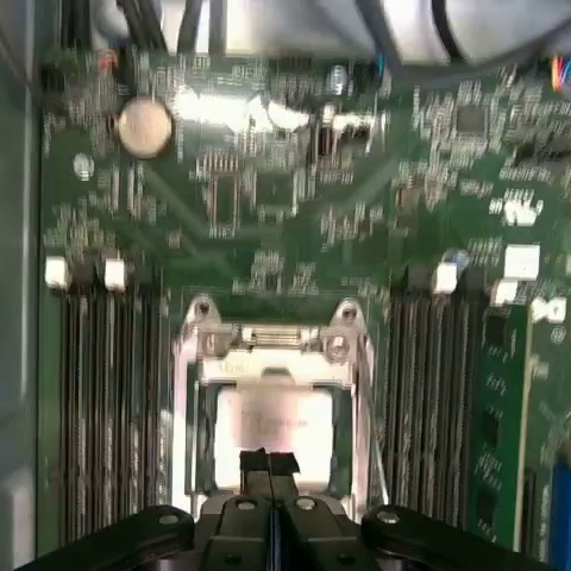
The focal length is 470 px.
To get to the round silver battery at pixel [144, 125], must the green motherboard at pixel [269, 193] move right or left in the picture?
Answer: Left
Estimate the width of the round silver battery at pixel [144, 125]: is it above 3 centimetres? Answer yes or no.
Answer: No
